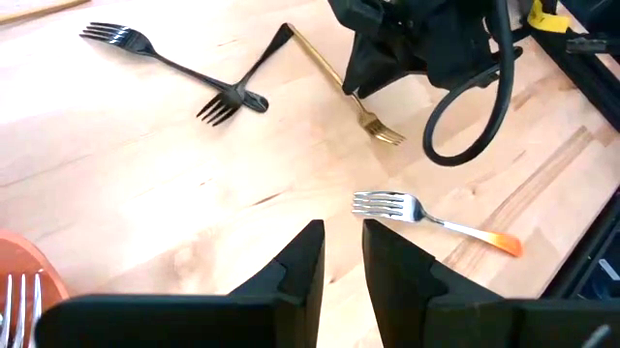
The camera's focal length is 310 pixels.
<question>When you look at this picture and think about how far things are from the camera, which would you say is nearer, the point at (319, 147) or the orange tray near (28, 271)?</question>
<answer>orange tray near (28, 271)</answer>
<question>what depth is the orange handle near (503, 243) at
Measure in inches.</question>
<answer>12.8</answer>
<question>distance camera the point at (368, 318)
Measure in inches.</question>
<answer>10.3</answer>
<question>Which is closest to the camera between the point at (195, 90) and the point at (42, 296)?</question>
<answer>point at (42, 296)</answer>
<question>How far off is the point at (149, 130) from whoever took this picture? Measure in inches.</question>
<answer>10.4</answer>
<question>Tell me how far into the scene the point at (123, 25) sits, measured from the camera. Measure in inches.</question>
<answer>11.5</answer>
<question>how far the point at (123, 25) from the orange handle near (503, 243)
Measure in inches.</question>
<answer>17.1</answer>
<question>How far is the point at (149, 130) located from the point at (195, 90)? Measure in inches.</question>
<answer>2.3</answer>
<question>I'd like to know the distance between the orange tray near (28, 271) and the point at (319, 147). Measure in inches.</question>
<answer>9.2</answer>
